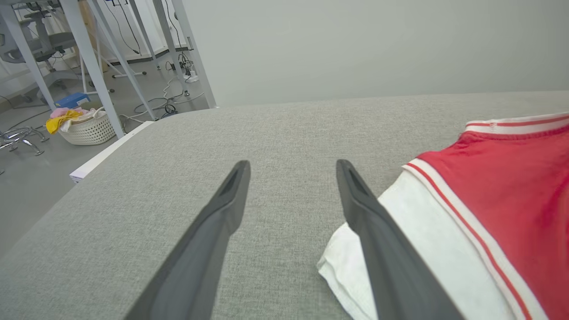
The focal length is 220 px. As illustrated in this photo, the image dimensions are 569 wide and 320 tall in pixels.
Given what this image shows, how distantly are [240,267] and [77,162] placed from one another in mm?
1301

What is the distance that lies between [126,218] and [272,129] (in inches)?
8.03

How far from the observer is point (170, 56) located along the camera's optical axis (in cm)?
251.1

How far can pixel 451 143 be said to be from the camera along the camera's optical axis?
0.788ft

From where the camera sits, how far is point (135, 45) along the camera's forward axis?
207.2 centimetres

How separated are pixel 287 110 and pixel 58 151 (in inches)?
58.14

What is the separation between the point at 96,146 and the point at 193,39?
0.959 m

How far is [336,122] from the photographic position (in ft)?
1.019

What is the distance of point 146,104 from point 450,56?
138.0cm

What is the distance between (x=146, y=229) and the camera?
208 mm

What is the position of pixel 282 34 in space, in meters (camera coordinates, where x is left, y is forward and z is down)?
(0.002, 0.544, -0.301)

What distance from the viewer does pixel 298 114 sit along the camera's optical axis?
350mm

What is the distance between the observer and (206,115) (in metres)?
0.408

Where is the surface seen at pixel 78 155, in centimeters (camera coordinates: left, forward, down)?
(105.6, 107.8, 1.3)

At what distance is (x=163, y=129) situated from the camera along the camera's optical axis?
0.387 metres

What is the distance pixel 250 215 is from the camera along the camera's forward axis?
7.96 inches

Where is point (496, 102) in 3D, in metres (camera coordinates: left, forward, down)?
(-0.320, 0.313, -0.075)

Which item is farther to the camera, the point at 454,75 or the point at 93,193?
the point at 454,75

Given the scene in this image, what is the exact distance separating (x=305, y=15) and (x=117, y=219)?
0.542 m

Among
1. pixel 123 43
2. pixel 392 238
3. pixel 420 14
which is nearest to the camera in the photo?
pixel 392 238

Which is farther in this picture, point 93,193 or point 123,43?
point 123,43

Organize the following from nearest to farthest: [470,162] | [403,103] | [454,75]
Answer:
[470,162] < [403,103] < [454,75]

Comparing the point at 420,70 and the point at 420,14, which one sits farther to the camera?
the point at 420,70
